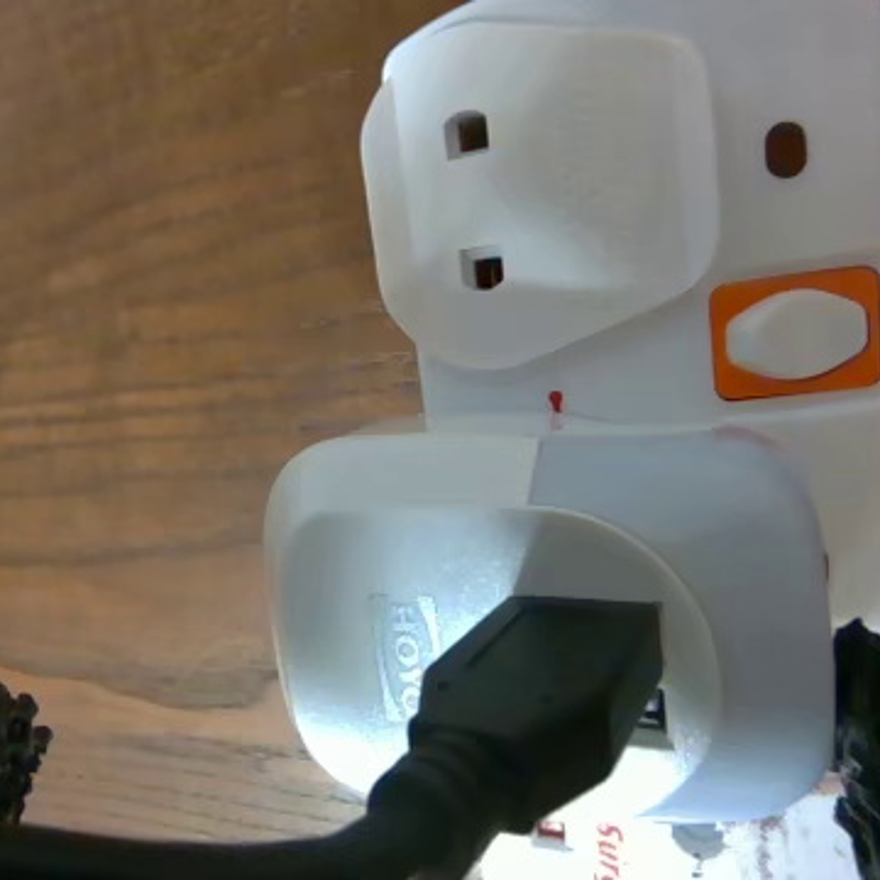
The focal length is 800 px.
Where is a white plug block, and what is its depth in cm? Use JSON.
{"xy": [536, 135], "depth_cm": 10.5}
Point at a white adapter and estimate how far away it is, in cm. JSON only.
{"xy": [629, 147], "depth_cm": 10.0}
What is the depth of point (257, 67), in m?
0.152
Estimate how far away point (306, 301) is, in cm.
15.7
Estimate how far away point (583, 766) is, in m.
0.060
